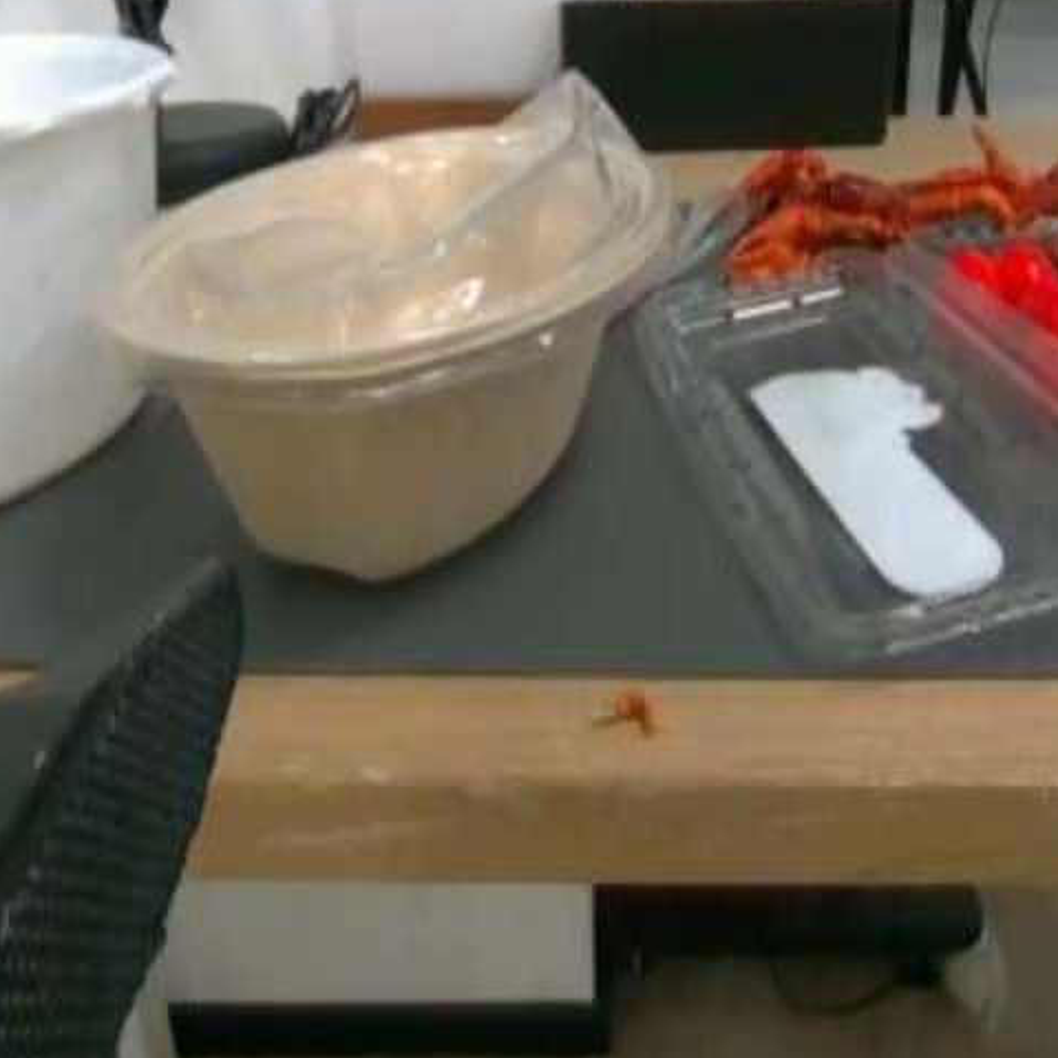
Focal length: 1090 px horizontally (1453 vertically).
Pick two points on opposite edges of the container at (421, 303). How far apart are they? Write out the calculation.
Physical size ≈ 12.9 cm
Edges: (320, 152), (542, 482)
Size in the image = sqrt((542 - 320)^2 + (482 - 152)^2) = 398 px
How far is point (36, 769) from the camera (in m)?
0.082
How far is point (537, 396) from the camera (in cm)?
29.0
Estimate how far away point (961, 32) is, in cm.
214.5
